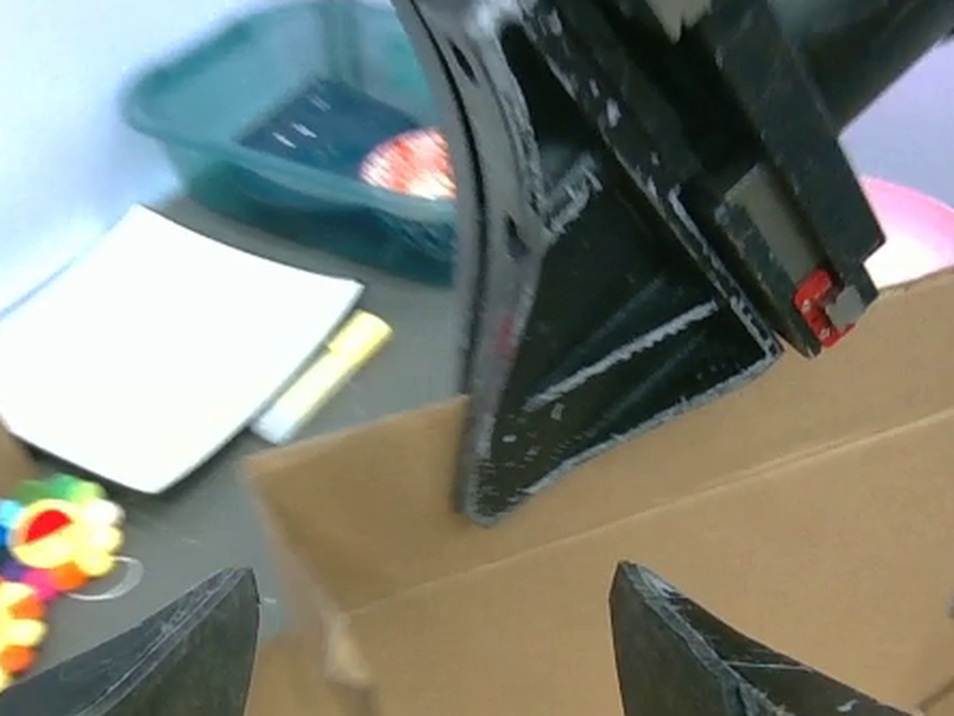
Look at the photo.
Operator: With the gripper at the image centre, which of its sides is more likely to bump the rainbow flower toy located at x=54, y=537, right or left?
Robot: Left.
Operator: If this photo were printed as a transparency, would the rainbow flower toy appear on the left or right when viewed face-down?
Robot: Right.
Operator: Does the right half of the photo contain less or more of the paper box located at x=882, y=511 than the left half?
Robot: More.
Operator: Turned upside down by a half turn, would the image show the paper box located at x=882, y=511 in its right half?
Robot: No.
